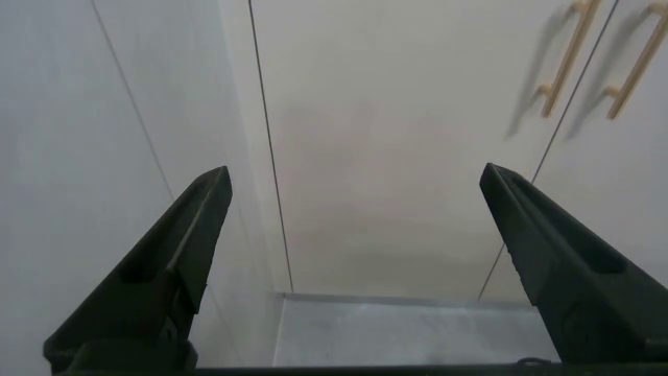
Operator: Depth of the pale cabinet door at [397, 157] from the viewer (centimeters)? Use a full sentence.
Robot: Looking through the camera, the pale cabinet door at [397, 157] is about 48.6 centimeters away.
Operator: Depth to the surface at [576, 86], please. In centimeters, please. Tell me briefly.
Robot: The depth of the surface at [576, 86] is 41.3 centimeters.
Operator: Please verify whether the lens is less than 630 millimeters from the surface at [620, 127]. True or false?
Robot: true
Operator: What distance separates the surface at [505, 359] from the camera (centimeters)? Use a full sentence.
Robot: The distance from the camera to the surface at [505, 359] is 72.9 centimeters.
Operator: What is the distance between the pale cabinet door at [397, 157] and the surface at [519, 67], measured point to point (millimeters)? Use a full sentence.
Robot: The segment joining the pale cabinet door at [397, 157] and the surface at [519, 67] has a length of 184 millimeters.
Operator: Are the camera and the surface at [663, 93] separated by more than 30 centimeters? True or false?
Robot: true
